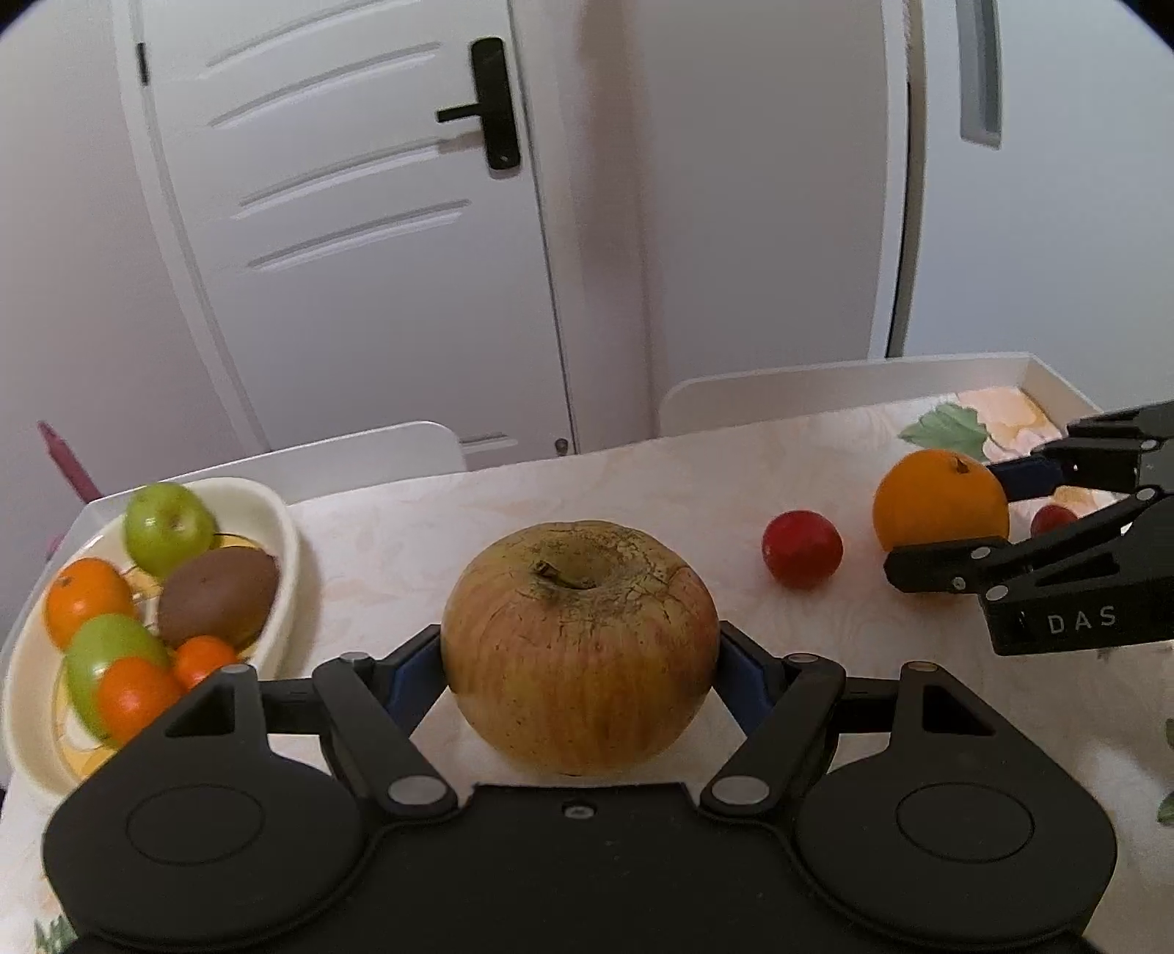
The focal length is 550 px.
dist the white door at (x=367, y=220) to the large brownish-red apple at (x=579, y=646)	108.4 centimetres.
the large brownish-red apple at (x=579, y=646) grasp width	6.4 centimetres.
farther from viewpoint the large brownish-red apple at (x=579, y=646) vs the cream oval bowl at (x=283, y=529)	The cream oval bowl.
